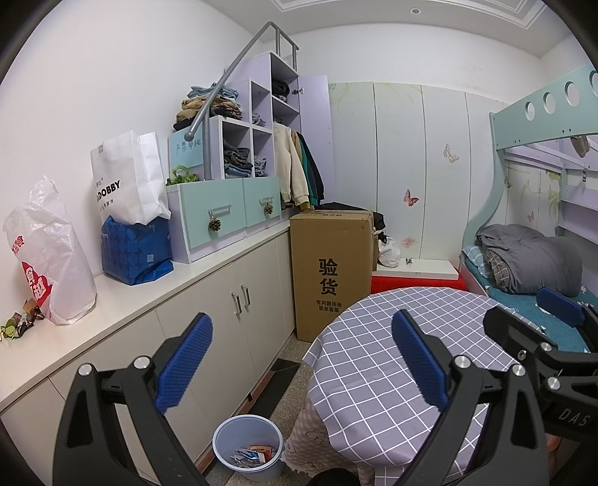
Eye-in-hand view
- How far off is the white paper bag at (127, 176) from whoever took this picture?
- Maybe 0.547 m.
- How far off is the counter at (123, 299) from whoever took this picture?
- Maybe 0.506 m.
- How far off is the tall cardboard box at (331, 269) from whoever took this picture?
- Maybe 1.268 m.
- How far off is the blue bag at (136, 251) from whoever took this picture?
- Maybe 0.598 m.
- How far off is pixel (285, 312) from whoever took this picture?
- Maybe 1.348 m.
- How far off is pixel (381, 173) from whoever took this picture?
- Maybe 1.667 m.
